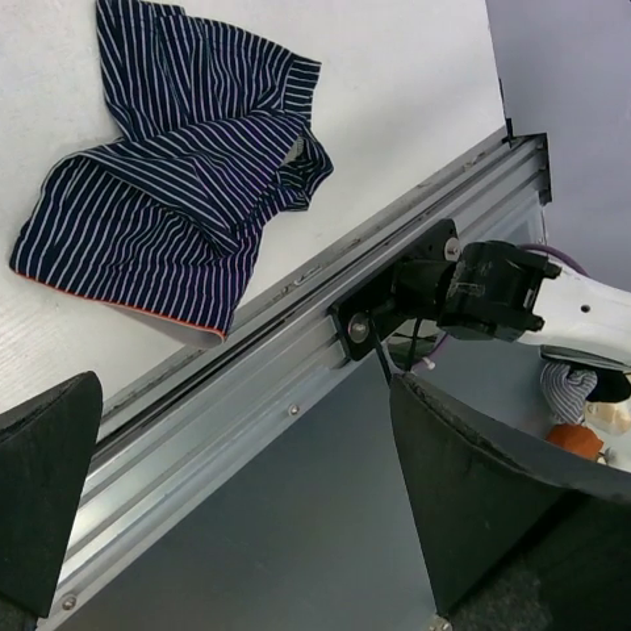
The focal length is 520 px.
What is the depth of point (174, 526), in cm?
43.1
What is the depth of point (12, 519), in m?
0.095
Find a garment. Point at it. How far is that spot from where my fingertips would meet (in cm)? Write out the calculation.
Where the fingertips would meet: pixel (249, 377), depth ≈ 14.9 cm
Garment: pixel (149, 220), depth ≈ 35.6 cm
Forward = object depth - fingertip depth = 35.6 - 14.9 = 20.7 cm
Right of the fingertips ≈ -7.6 cm
Down from the fingertips ≈ -8.5 cm
Distance = √(forward² + right² + down²) = √(20.7² + (-7.6)² + (-8.5)²) = 23.6 cm
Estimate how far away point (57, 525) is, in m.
0.115
